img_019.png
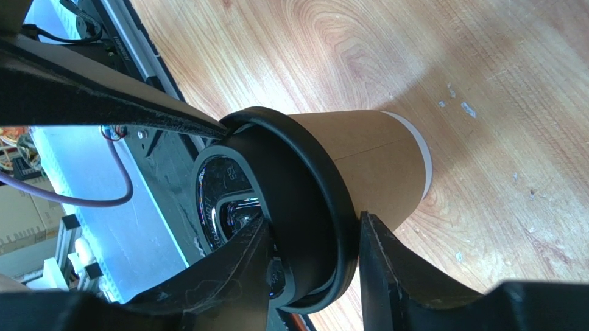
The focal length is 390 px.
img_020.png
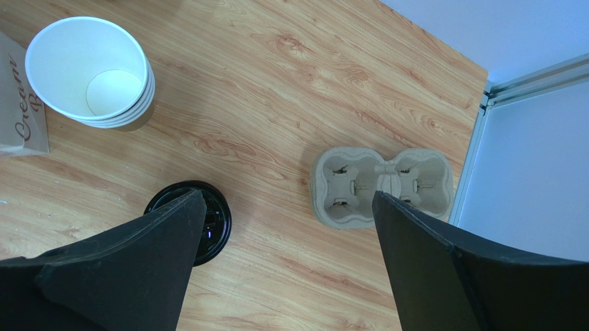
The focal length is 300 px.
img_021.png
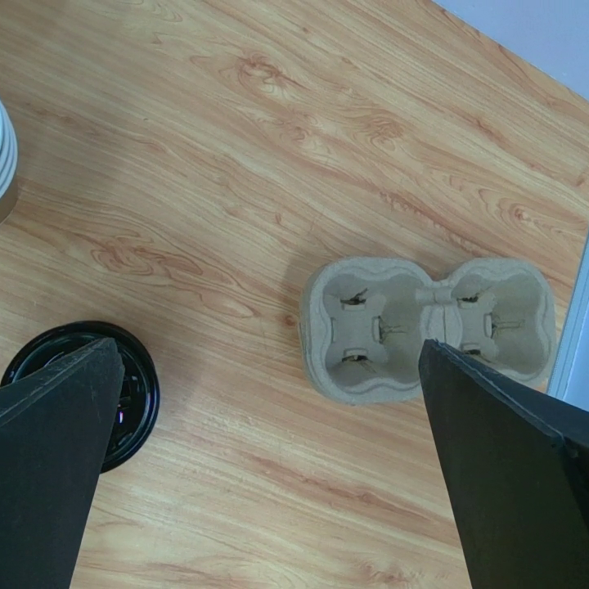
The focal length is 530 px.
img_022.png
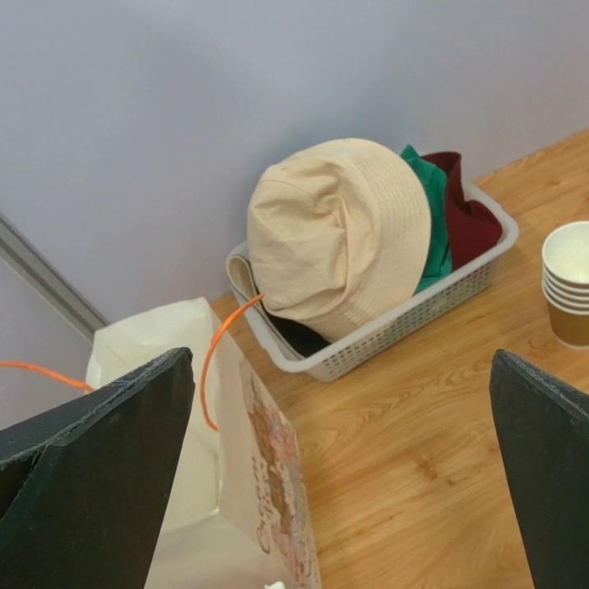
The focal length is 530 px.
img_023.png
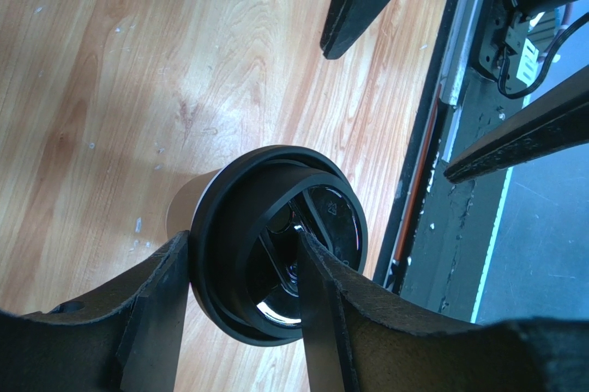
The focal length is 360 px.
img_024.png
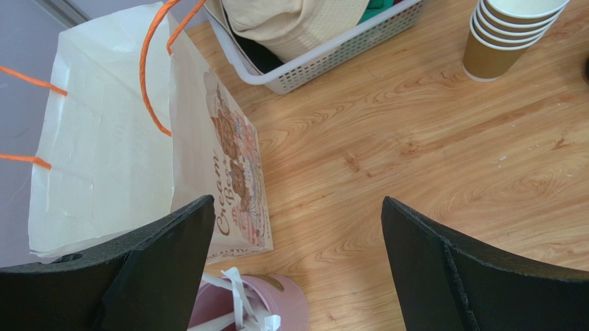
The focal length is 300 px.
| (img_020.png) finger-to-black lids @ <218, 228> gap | 0.193 m |
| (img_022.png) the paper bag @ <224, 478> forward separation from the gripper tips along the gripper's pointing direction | 0.059 m |
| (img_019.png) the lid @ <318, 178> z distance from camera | 0.135 m |
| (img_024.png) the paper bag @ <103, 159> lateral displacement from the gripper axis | left by 0.201 m |
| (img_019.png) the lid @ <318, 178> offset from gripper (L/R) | right by 0.002 m |
